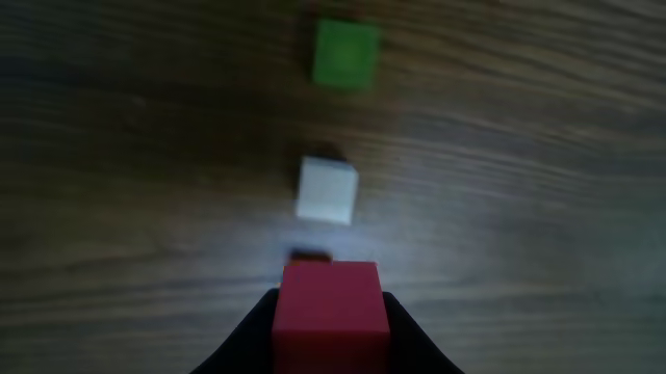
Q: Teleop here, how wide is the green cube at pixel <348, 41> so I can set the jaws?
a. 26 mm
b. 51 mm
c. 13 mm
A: a
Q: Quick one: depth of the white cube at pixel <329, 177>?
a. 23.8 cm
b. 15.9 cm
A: b
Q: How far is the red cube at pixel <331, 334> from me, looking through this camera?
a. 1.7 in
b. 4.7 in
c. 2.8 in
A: c
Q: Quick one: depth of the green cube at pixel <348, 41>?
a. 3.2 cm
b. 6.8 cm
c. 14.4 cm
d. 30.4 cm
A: c
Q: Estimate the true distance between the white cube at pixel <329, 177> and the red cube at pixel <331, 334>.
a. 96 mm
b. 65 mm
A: a
